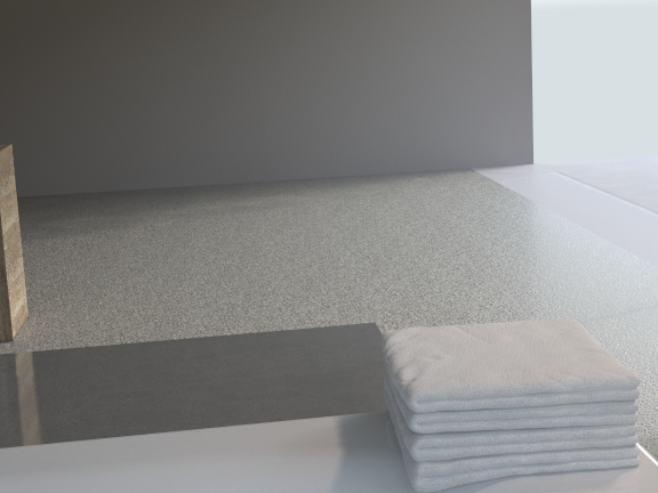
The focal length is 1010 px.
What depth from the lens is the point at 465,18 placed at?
7.25m

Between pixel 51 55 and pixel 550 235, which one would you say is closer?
pixel 550 235

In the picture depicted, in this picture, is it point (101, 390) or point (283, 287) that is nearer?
point (101, 390)

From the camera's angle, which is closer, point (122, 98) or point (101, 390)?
point (101, 390)

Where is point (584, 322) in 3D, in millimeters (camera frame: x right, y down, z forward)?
(924, 274, 3666)

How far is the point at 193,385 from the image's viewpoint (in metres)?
3.24

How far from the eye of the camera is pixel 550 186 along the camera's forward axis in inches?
257

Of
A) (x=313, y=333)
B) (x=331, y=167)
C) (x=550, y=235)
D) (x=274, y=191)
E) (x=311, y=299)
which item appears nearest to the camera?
(x=313, y=333)

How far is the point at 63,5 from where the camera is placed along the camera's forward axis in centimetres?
691

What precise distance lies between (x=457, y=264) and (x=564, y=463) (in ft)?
10.7

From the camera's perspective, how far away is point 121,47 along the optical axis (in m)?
7.01

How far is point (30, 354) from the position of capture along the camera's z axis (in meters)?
3.63

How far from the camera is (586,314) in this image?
12.3 feet

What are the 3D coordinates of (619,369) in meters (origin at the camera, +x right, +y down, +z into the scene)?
(0.39, 0.16, 1.36)

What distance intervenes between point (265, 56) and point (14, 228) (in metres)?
3.54

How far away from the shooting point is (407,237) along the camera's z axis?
521 cm

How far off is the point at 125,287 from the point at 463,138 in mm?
3619

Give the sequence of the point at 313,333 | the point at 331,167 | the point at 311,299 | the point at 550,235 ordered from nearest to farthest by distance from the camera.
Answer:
1. the point at 313,333
2. the point at 311,299
3. the point at 550,235
4. the point at 331,167

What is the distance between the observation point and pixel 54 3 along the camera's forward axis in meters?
6.90

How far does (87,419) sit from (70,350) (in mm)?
692

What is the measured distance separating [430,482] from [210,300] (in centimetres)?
293

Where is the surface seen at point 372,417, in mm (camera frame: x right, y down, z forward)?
(68, 263, 1584)

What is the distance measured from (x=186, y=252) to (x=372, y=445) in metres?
3.74
